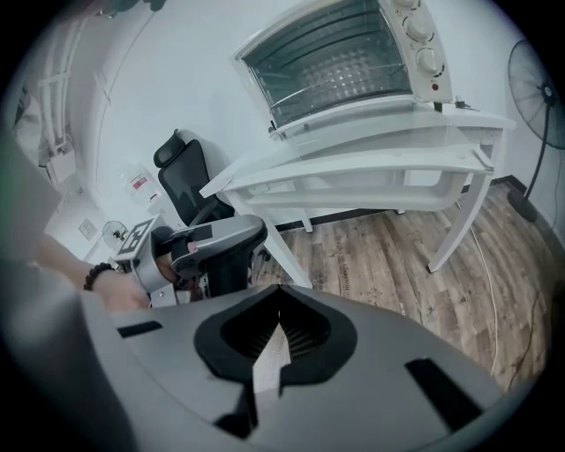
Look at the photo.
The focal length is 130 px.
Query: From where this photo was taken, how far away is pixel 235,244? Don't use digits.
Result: fourteen centimetres
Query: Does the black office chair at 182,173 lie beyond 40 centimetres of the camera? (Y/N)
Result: Y
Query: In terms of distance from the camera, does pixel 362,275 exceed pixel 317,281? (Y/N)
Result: N
